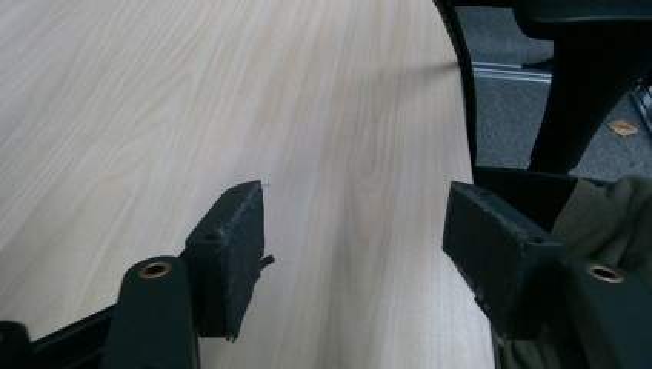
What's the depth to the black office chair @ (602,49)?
The camera is 13.5 inches from the black office chair @ (602,49).
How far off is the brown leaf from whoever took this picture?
The camera is 45.0 inches from the brown leaf.
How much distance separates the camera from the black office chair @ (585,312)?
It's 2.9 inches away.
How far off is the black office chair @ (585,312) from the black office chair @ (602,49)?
Estimated: 15.4 inches.
